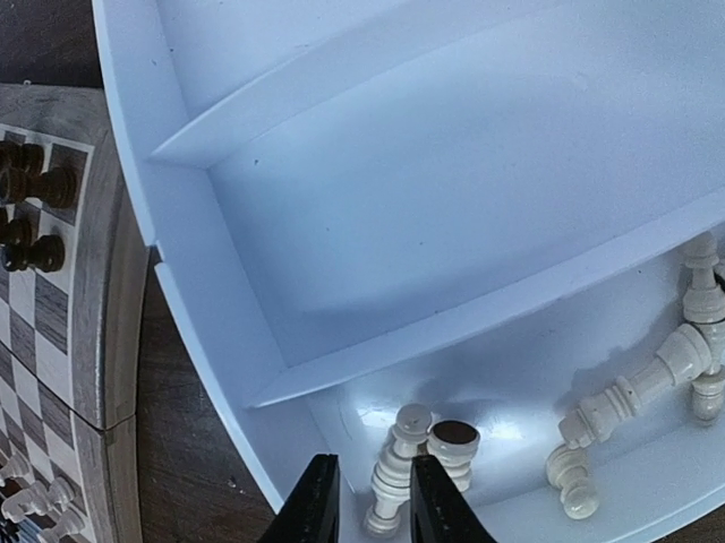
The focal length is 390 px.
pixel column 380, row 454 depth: 12.8 cm
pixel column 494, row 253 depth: 11.1 cm
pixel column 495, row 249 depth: 11.1 cm
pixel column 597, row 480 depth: 10.3 cm
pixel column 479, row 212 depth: 11.1 cm
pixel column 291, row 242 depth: 12.5 cm
